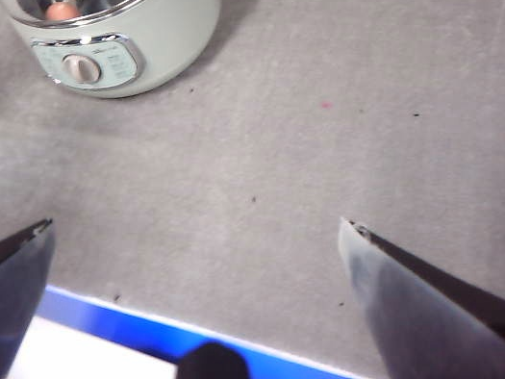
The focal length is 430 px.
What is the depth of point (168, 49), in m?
0.48
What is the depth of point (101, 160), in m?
0.50
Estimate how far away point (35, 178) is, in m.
0.51
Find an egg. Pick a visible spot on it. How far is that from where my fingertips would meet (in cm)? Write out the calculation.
Where the fingertips would meet: pixel (206, 230), depth ≈ 13.4 cm
Egg: pixel (62, 11), depth ≈ 52.7 cm
Forward = object depth − fingertip depth = 52.7 − 13.4 = 39.3 cm
Right of the fingertips ≈ -17.5 cm
Down from the fingertips ≈ -19.0 cm
Distance = √(forward² + right² + down²) = √(39.3² + (-17.5)² + (-19.0)²) = 47.0 cm
